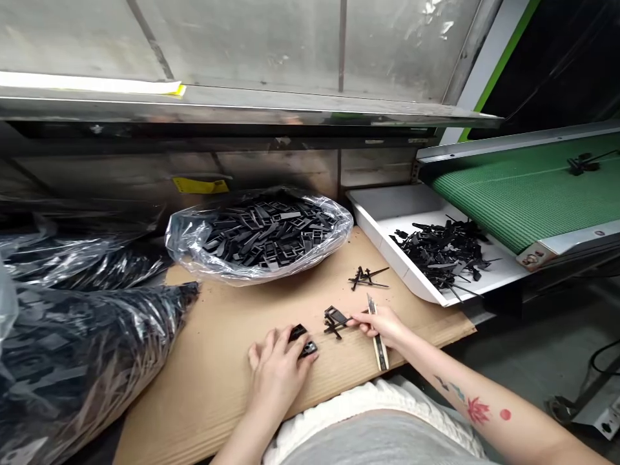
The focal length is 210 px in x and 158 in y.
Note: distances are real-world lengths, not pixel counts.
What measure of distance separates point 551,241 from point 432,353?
30.5 cm

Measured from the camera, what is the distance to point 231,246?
40.7 centimetres

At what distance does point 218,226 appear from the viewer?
45.3 cm

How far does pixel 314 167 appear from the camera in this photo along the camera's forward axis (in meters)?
0.529

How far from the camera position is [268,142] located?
463 millimetres

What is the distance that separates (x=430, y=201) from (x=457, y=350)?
103.5cm

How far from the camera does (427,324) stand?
36.2cm

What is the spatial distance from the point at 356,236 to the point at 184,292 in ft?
1.330

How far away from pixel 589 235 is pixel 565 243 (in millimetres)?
54

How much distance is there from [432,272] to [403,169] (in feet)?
1.420

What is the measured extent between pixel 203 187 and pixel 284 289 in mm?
339

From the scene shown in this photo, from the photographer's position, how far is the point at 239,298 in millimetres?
477

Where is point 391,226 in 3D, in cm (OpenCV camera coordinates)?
(25.5, -2.4, 60.8)

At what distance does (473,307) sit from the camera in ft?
1.227

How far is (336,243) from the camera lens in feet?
1.370

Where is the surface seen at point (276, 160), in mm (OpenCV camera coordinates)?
(-70, -217, 503)

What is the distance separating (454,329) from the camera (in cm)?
34.2

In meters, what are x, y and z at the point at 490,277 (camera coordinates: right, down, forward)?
(0.404, 0.137, 0.377)
